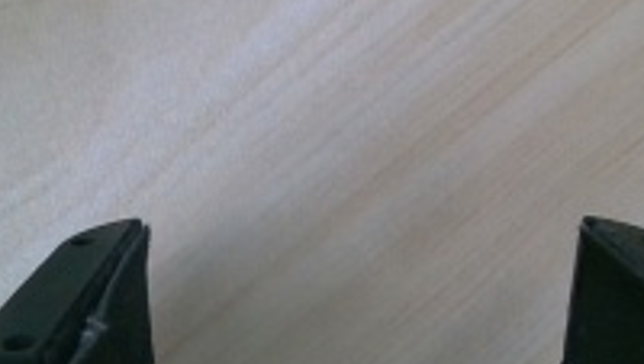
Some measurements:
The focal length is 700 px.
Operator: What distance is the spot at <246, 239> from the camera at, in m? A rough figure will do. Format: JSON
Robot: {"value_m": 0.13}
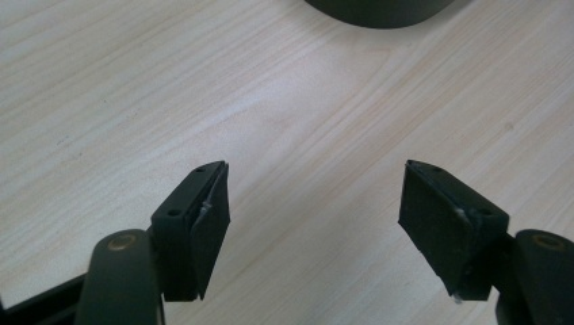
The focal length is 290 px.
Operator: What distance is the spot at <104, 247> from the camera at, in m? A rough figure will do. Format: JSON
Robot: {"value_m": 0.07}
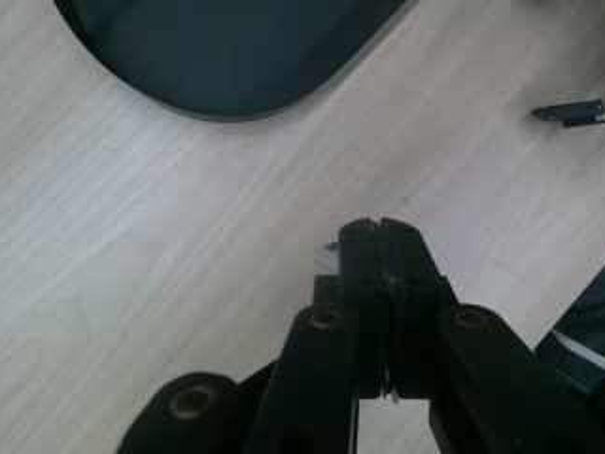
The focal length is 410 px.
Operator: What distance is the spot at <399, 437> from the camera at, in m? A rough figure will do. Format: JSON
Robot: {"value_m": 0.28}
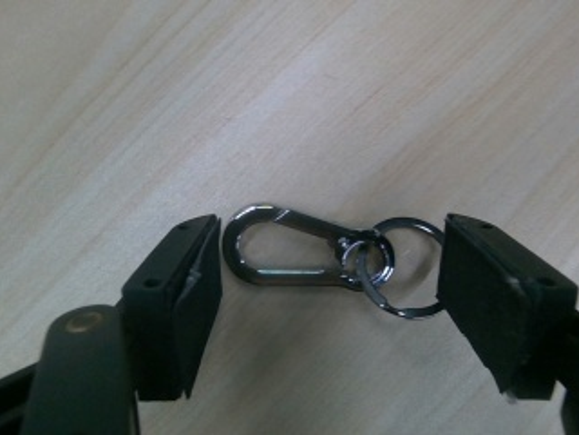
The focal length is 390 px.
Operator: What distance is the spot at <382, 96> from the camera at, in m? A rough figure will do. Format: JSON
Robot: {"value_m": 0.12}
